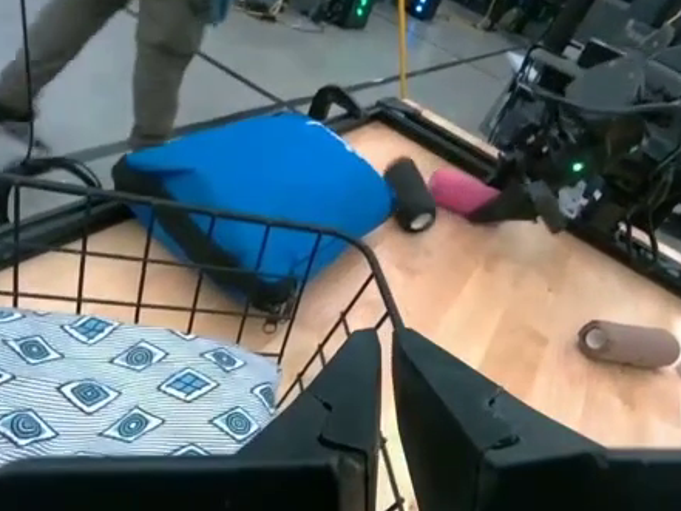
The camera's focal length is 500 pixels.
Pixel (206,186) has a depth from the camera of 36 cm.
For pixel (345,27) versus pixel (280,159), the deeper object is pixel (345,27).
When pixel (337,48) and pixel (391,456) are compared by distance to the camera, the closer is pixel (391,456).
Looking through the camera, pixel (329,440) is about 6 cm away.
Pixel (345,27) lies at a distance from pixel (436,249) of about 515 cm.
From the viewpoint of this photo, pixel (436,249) is 56 cm away.
